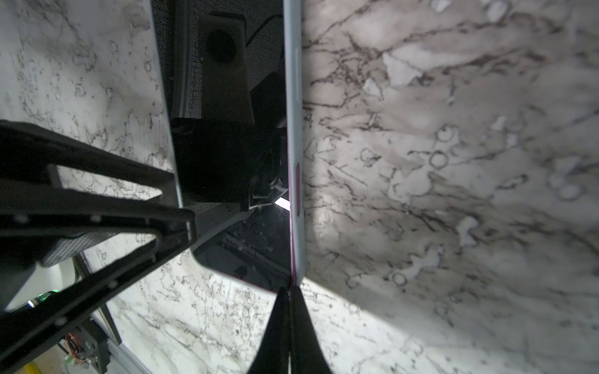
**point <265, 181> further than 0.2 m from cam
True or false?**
False.

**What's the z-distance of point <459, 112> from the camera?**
Roughly 0.066 m.

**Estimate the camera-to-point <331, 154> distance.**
Roughly 0.086 m.

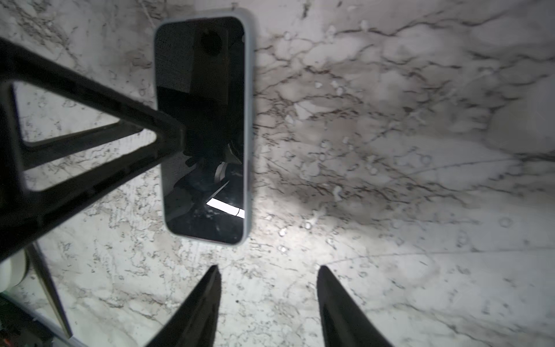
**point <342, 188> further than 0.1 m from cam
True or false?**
True.

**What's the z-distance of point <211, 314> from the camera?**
Roughly 0.078 m.

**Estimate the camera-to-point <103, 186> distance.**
Roughly 0.082 m.

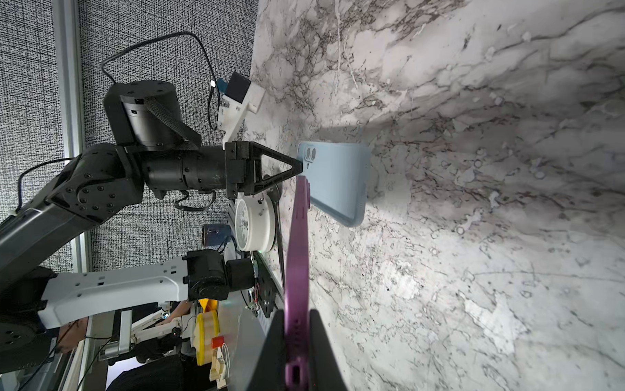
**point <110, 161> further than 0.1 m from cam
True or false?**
True.

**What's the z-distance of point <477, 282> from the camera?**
Roughly 0.171 m.

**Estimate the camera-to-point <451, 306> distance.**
Roughly 0.185 m.

